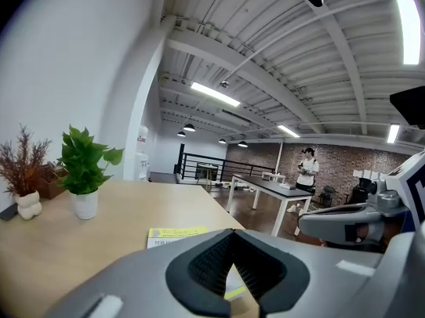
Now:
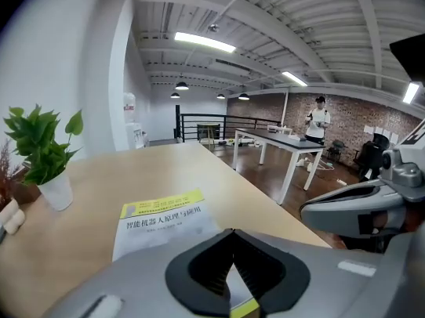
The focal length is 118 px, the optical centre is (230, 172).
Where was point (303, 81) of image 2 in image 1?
[295, 133]
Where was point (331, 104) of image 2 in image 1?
[321, 153]
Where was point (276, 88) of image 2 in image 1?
[272, 138]
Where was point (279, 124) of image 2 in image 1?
[273, 171]
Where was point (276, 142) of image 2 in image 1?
[267, 190]
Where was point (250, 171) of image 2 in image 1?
[243, 215]
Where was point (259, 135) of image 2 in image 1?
[252, 183]
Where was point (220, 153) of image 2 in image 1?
[216, 194]
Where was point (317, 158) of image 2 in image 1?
[306, 205]
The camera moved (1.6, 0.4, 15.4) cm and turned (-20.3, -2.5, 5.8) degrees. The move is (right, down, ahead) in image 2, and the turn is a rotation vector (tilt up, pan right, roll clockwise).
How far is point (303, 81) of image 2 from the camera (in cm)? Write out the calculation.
Same point in image 1: (295, 133)
Lens distortion: too large to triangulate
Depth ~ 287.2 cm
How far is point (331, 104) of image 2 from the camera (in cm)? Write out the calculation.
Same point in image 1: (321, 153)
Lens distortion: too large to triangulate
Depth ~ 313.3 cm
